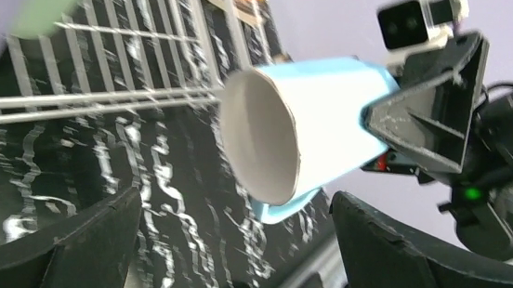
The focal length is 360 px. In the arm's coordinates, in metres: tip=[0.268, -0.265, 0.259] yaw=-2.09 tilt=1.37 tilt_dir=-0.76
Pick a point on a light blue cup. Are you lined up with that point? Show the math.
Light blue cup: at (293, 133)
Spot straight below the gripper: (6, 246)
Error right in the image ~ 0.034 m
Error up in the image ~ 0.040 m
Image right, in the arm's axes = (cos(yaw), sin(yaw)) = (cos(-2.09), sin(-2.09)) = (-0.496, -0.868)
Image up, in the arm's axes = (-sin(yaw), cos(yaw)) = (0.868, -0.496)
Move = error right * image right + error up * image up = 0.034 * (-0.496, -0.868) + 0.040 * (0.868, -0.496) = (0.018, -0.049) m
Target = tip + move = (0.268, -0.265) + (0.018, -0.049) = (0.286, -0.314) m
Length of the move = sqrt(0.018**2 + (-0.049)**2) = 0.052 m
Lined up (within 0.02 m)? 0.052 >= 0.02, so no
